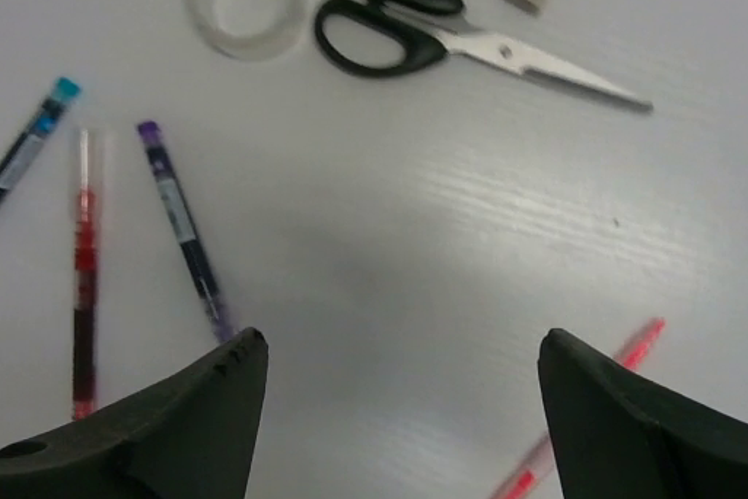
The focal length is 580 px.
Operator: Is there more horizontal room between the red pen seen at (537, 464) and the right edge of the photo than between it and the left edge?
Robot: No.
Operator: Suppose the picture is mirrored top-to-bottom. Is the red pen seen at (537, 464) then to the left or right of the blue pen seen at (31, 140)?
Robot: Right.
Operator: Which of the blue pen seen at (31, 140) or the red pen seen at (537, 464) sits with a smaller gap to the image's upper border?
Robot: The blue pen.
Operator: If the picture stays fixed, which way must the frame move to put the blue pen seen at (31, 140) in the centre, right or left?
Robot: Left.
